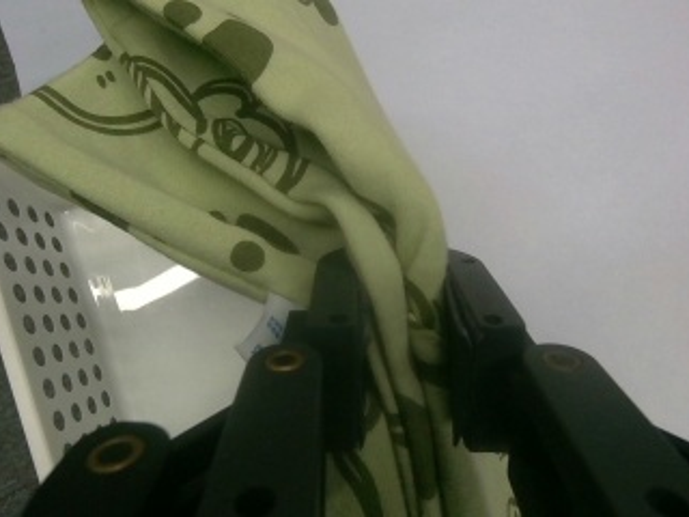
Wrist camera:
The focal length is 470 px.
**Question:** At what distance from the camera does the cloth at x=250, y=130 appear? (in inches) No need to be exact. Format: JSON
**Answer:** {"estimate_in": 4}

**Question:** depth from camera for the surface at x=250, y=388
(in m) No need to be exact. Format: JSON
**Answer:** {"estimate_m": 0.07}

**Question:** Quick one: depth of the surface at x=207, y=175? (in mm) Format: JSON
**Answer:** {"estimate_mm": 116}

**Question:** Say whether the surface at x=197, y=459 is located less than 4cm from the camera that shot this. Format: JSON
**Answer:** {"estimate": false}

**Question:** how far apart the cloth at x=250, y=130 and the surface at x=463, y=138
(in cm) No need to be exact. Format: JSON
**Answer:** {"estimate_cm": 22}

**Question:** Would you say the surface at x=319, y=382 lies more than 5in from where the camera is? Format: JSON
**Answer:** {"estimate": false}

